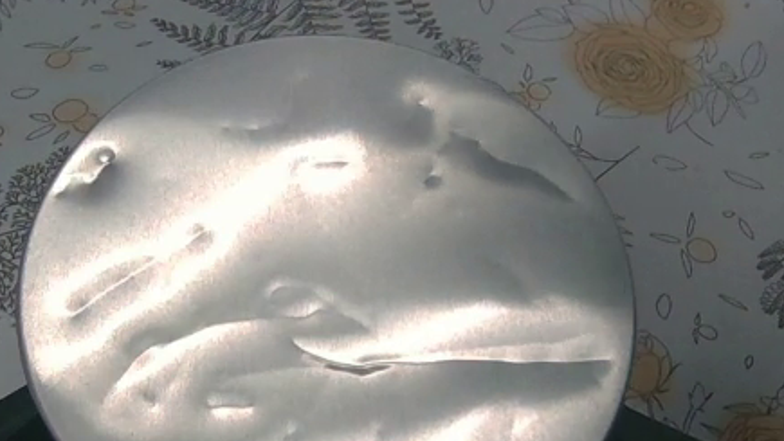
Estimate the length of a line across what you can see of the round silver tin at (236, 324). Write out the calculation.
Real span ≈ 7.9 cm
Edges: (20, 324), (633, 324)
Span in pixels = 633 - 20 = 613 px
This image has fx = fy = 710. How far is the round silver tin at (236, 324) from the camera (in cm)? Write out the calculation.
Distance = focal length · real span / span in pixels = 710 · 7.9 / 613 = 9.2 cm
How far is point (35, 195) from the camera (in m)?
0.215
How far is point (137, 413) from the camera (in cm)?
8.4
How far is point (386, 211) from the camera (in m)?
0.097
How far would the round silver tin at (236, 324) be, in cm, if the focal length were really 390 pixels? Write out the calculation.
Distance = focal length · real span / span in pixels = 390 · 7.9 / 613 = 5.0 cm
